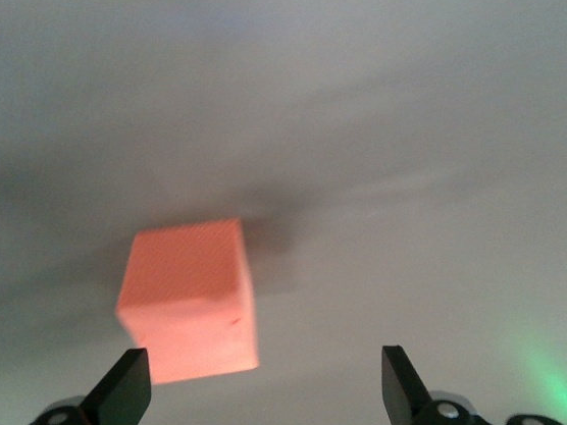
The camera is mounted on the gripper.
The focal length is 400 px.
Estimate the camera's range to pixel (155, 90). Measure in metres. 0.195m.
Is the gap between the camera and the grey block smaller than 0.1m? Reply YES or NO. Not in the image.
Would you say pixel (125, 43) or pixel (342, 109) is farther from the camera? Pixel (342, 109).
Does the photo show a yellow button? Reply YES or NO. NO.
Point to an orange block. (190, 299)
